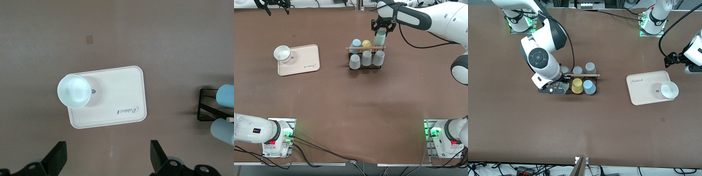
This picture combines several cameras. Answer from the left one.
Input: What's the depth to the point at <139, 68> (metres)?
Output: 0.540
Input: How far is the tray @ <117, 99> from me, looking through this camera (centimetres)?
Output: 55.9
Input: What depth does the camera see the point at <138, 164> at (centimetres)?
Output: 60.3
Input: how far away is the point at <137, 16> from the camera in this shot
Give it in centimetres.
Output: 51.6
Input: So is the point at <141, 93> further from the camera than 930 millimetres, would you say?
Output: No.
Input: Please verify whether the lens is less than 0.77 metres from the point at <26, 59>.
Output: Yes.
